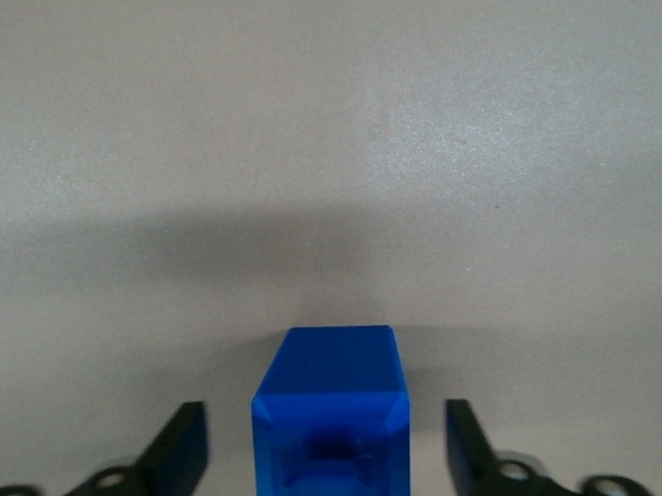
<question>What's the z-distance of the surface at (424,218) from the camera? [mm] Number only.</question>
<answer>194</answer>
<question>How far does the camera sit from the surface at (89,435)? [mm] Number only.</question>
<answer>215</answer>
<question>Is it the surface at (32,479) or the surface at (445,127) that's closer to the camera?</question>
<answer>surface at (445,127)</answer>
